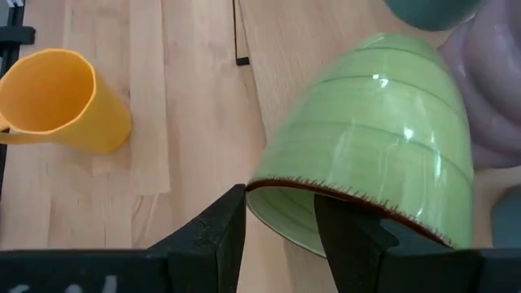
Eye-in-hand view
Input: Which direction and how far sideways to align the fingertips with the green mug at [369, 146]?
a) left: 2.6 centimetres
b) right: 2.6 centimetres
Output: b
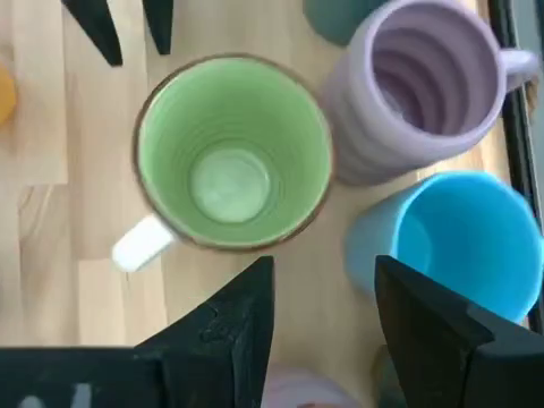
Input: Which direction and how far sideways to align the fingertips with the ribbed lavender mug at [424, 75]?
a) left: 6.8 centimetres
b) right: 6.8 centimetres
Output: b
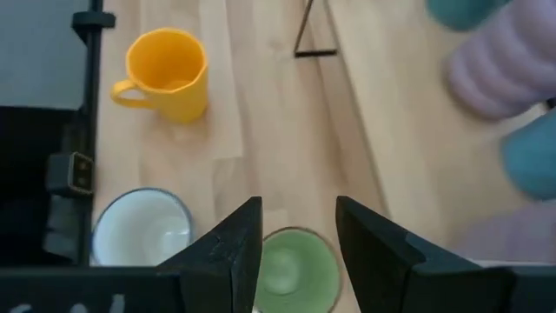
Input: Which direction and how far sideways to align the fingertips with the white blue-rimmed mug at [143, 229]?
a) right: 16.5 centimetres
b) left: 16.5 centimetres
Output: b
